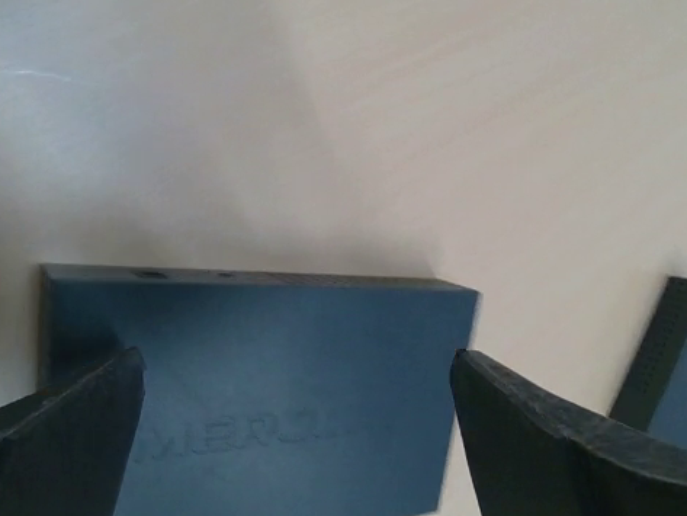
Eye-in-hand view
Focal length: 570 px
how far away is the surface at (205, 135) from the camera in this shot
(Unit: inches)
7.1
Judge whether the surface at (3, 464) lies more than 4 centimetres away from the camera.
Yes
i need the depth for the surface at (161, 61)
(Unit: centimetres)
17.0
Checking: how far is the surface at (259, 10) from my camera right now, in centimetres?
18.4
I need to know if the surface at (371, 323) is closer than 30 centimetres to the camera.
Yes
